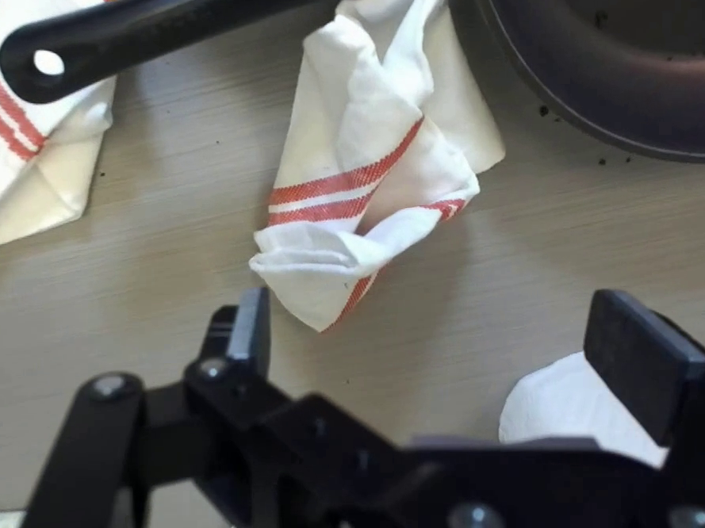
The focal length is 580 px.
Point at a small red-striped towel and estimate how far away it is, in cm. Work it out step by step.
Position in the image: (356, 147)
Edges: (299, 66), (439, 222)
Apparent span = sqrt((439 - 299)^2 + (222 - 66)^2) = 210 px
Physical span: about 10.5 cm
Depth = focal length * physical span / apparent span = 580 * 10.5 / 210 = 29.0 cm
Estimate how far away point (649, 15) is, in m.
0.31
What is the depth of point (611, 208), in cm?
37.0
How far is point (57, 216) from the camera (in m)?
0.35
